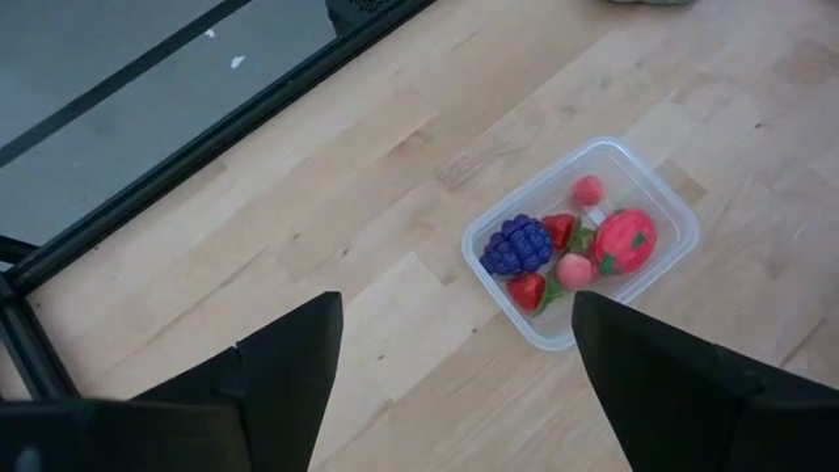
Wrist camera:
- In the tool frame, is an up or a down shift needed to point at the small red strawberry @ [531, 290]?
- Down.
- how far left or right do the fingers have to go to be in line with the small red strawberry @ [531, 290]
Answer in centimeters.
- 8.1 cm right.
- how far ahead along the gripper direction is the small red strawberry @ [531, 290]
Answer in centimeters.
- 22.5 cm.
